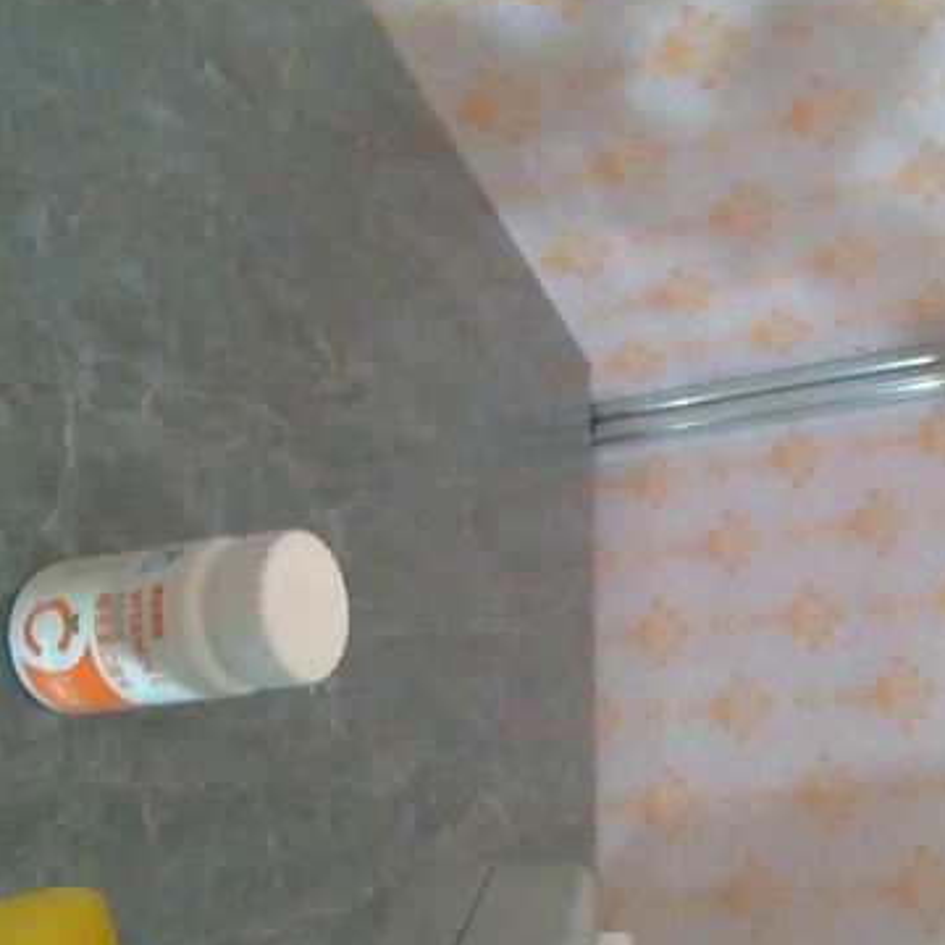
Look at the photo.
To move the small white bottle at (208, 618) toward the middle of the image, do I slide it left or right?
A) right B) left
A

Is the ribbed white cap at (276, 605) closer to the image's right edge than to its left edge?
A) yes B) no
B

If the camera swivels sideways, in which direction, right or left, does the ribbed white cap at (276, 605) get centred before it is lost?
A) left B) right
A

